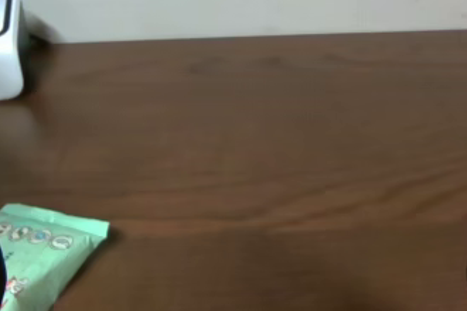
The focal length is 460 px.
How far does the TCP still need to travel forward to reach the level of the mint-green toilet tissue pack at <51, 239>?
14.5 centimetres

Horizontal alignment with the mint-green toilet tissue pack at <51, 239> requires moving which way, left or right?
left

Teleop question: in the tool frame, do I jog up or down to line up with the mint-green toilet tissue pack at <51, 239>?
down

